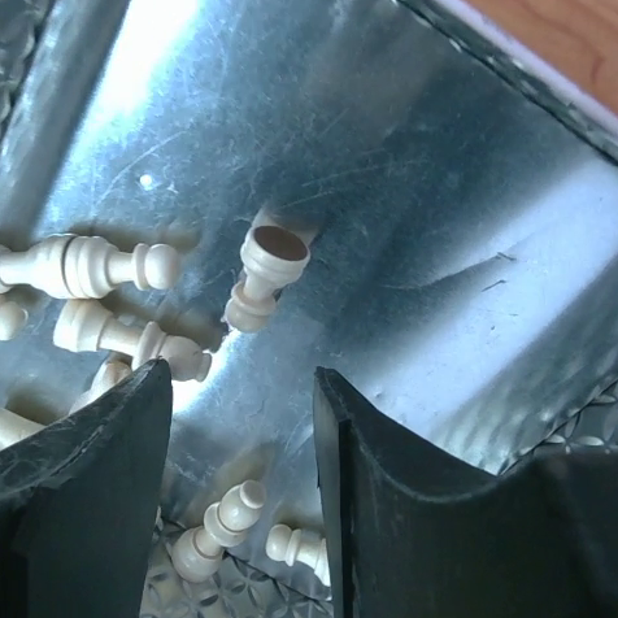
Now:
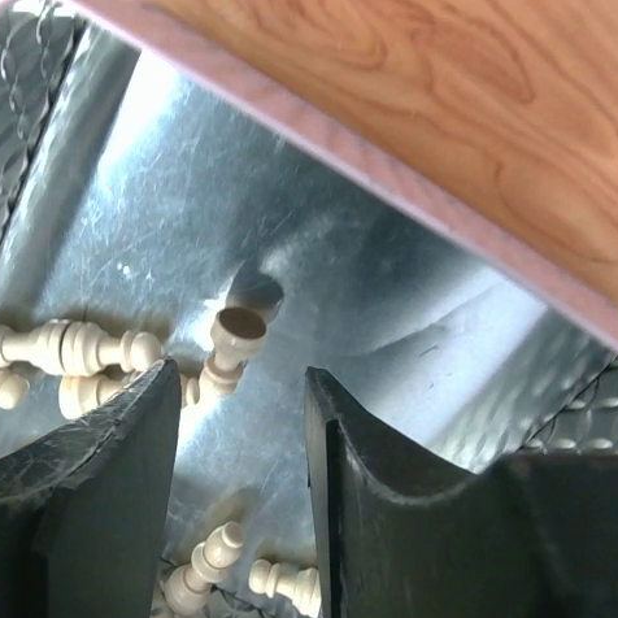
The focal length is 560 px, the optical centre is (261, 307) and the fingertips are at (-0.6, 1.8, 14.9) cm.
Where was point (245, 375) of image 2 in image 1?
[277, 309]
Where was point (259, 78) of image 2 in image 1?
out of view
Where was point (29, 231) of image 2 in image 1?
[36, 130]
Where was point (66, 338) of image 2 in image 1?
[69, 255]
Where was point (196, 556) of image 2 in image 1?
[209, 517]
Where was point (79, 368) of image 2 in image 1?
[87, 289]
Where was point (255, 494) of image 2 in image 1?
[278, 449]
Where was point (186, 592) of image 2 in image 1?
[196, 557]
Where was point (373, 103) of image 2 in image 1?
out of view
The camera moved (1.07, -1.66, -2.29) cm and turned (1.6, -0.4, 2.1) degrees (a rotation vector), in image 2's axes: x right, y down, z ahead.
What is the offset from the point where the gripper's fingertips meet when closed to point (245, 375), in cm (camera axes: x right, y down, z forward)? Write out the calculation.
Match in image 1: (277, 309)
Lens distortion: small
Corrected for the turn = (277, 309) rotated by (-1.6, 0.4, -2.1) degrees = (281, 324)
Parallax in y = 324 − 375 = -51 px
Pixels from centre = 324 − 307 = 17 px
Depth = (focal length × move down − pixels from centre × move ahead) ÷ parallax = (560 × (-1.66) − 17 × (-2.29)) ÷ (-51) = (-929.6 − (-38.93)) ÷ (-51) = -890.67 ÷ (-51) = 17.5 cm
Right of the camera = (x − centre x) × depth ÷ focal length = (245 − 261) × 17.5 ÷ 560 = -0.5 cm
Down from the camera = (y − centre y) × depth ÷ focal length = (375 − 307) × 17.5 ÷ 560 = 2.1 cm
From the fingertips = (right, down, depth) − fingertips = (-0.5, 2.1, 17.5) − (-0.6, 1.8, 14.9) = (0.1, 0.3, 2.6) cm
Between the fingers? no
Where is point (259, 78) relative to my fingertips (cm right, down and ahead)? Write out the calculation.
Match in image 1: out of view, so can't triangulate
Estimated depth ≈ 13.3 cm
Right of the camera = (x − centre x) × depth ÷ focal length = (259 − 261) × 13.3 ÷ 560 = 0.0 cm
Down from the camera = (y − centre y) × depth ÷ focal length = (78 − 307) × 13.3 ÷ 560 = -5.4 cm
From the fingertips = (right, down, depth) − fingertips = (0.0, -5.4, 13.3) − (-0.6, 1.8, 14.9) = (0.6, -7.2, -1.6) cm
Between the fingers? no
